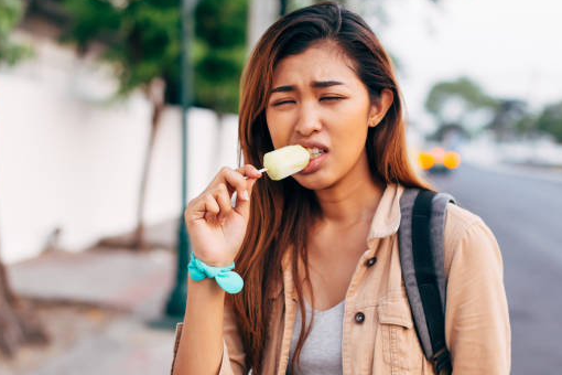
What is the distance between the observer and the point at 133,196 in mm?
11634

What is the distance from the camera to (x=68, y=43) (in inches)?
404

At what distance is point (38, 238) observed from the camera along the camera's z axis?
8.55m

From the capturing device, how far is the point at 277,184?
1.94m

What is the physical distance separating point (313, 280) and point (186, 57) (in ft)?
15.5

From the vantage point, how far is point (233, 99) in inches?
409

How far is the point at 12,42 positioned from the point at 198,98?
3563mm

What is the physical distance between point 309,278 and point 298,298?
0.09 metres

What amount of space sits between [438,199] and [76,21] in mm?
8375

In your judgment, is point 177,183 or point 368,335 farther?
point 177,183

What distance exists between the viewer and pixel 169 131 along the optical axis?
13611mm

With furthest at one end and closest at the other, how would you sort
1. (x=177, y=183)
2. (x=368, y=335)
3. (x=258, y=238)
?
(x=177, y=183), (x=258, y=238), (x=368, y=335)

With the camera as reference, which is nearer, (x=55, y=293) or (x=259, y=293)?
(x=259, y=293)

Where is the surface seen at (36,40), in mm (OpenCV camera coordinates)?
(-4593, -2768, 10063)

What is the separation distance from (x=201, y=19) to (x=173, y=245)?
4.23 meters

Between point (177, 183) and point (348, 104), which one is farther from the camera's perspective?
point (177, 183)

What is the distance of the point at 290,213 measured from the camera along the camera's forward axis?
192 centimetres

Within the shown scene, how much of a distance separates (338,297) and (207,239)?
466mm

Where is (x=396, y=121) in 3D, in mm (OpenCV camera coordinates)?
(391, -222, 1795)

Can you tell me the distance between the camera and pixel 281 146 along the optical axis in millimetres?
1704

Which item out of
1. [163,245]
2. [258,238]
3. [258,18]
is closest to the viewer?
[258,238]

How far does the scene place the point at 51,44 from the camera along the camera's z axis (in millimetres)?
10350

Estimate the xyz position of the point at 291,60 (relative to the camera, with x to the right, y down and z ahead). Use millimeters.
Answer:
(33, -398, 1660)
